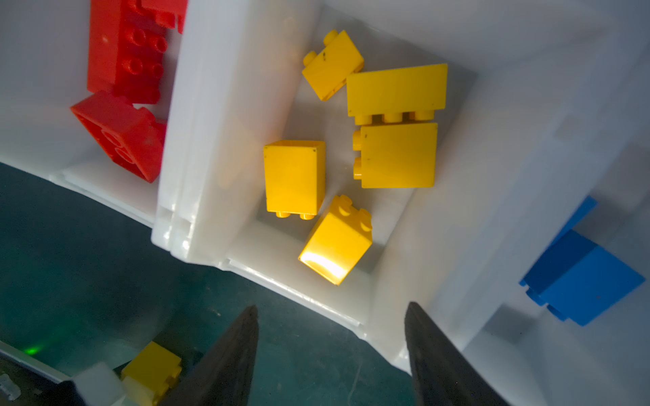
### Cutting a strip off one side of this photo to lose the blue lego seen at (579, 279) but keep the yellow lego seen at (339, 241), which side should I cut, left or right?
Right.

### To list the blue lego seen at (579, 279) after the yellow lego seen at (339, 241) when naming things across the image from one edge to the other, which edge, right or left, do you begin at?
Left.

